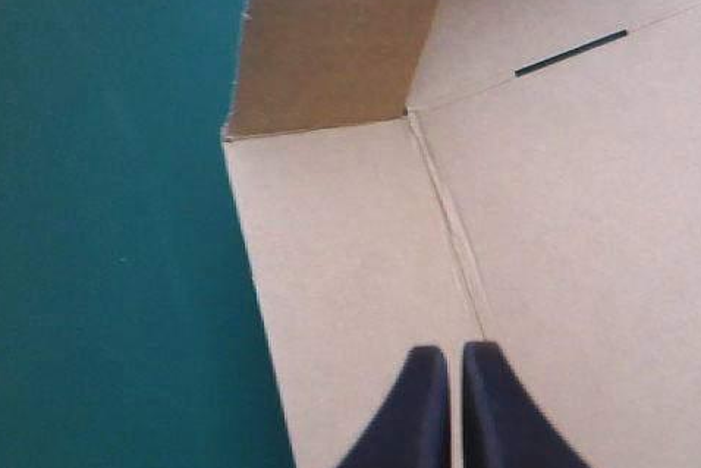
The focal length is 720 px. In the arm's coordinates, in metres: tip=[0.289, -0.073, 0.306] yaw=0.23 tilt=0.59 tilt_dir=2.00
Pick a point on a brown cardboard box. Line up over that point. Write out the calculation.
Brown cardboard box: at (672, 213)
Spot straight below the gripper: (519, 372)
Gap right in the image ≈ 0.078 m
Gap up in the image ≈ 0.073 m
Image right, in the arm's axes = (cos(yaw), sin(yaw)) = (cos(0.23), sin(0.23)) = (0.974, 0.228)
Image up, in the arm's axes = (-sin(yaw), cos(yaw)) = (-0.228, 0.974)
Move = gap right × image right + gap up × image up = 0.078 × (0.974, 0.228) + 0.073 × (-0.228, 0.974) = (0.059, 0.089) m
Target = tip + move = (0.289, -0.073) + (0.059, 0.089) = (0.348, 0.016) m
Length of the move = √(0.059² + 0.089²) = 0.107 m
Lined up before the move (within 0.02 m)? 0.107 ≥ 0.02, so no
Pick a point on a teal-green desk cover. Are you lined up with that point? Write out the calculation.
Teal-green desk cover: at (137, 459)
Spot straight below the gripper: (519, 372)
Gap right in the image ≈ -0.200 m
Gap up in the image ≈ -0.038 m
Image right, in the arm's axes = (cos(yaw), sin(yaw)) = (cos(0.23), sin(0.23)) = (0.974, 0.228)
Image up, in the arm's axes = (-sin(yaw), cos(yaw)) = (-0.228, 0.974)
Move = gap right × image right + gap up × image up = -0.200 × (0.974, 0.228) + (-0.038) × (-0.228, 0.974) = (-0.186, -0.083) m
Target = tip + move = (0.289, -0.073) + (-0.186, -0.083) = (0.103, -0.156) m
Length of the move = √((-0.186)² + (-0.083)²) = 0.204 m
Lined up (within 0.02 m)? 0.204 ≥ 0.02, so no
